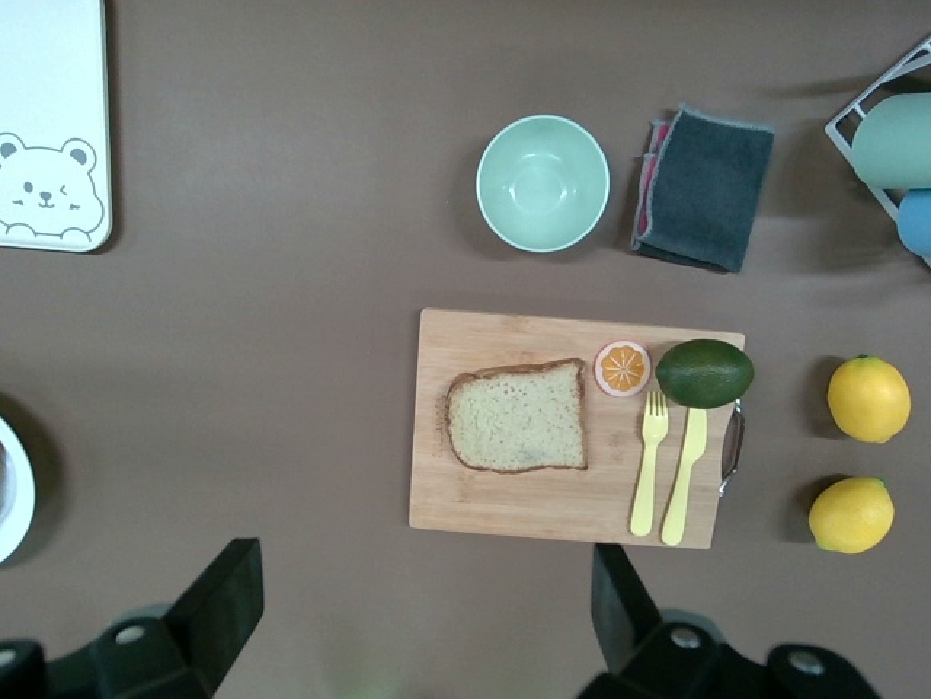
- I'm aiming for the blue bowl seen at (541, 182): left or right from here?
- Looks like right.
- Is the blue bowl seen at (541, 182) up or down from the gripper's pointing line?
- It's up in the gripper's frame.
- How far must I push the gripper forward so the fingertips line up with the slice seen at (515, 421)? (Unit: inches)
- Still 15.6 in.
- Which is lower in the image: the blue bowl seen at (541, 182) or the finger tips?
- The finger tips are lower in the image.
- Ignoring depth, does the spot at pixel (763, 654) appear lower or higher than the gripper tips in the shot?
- The spot at pixel (763, 654) is lower in the shot.
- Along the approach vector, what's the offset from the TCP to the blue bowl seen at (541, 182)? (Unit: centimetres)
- The blue bowl seen at (541, 182): 39.9 cm.
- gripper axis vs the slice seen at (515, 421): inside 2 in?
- nope
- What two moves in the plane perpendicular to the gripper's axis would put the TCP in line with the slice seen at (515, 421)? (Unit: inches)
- It's 2.4 in to the right and 2.2 in down.
